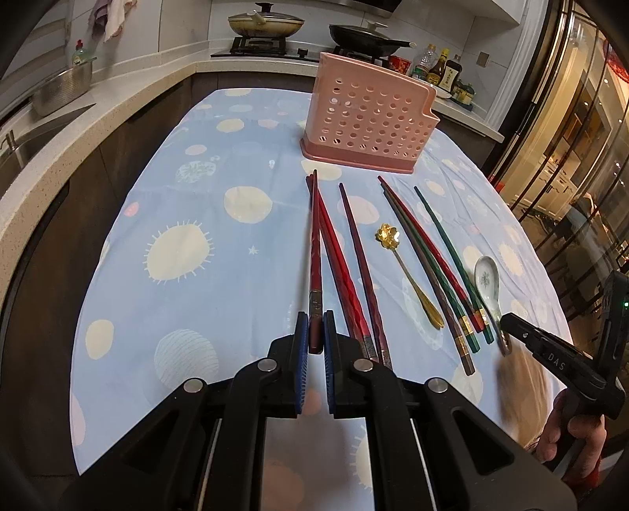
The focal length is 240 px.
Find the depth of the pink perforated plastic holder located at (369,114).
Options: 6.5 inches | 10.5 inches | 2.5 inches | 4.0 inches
10.5 inches

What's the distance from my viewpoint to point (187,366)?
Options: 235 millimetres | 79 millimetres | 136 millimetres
136 millimetres

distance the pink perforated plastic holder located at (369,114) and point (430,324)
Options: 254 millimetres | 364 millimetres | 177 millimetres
254 millimetres

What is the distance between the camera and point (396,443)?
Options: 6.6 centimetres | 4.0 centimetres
4.0 centimetres

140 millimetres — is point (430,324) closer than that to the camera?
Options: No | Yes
No

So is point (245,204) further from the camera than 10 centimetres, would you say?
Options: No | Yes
Yes

